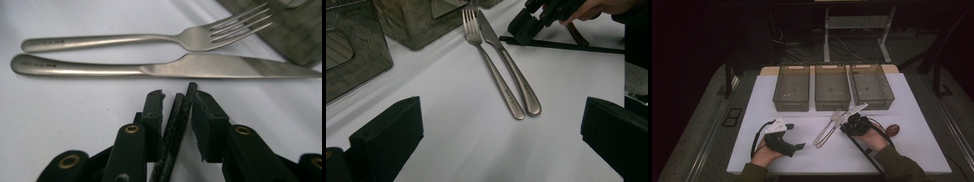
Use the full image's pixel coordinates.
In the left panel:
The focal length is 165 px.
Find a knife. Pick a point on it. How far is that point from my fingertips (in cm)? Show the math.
Where the fingertips would meet: at (173, 103), depth ~ 11.2 cm
Knife: at (170, 68), depth ~ 12.3 cm
Forward = object depth - fingertip depth = 12.3 - 11.2 = 1.1 cm
Right of the fingertips ~ -0.1 cm
Down from the fingertips ~ -2.5 cm
Total distance = sqrt(forward**2 + right**2 + down**2) = sqrt(1.1**2 + (-0.1)**2 + (-2.5)**2) = 2.7 cm
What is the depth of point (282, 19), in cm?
10.8
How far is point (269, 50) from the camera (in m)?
0.128
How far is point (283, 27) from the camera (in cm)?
11.1
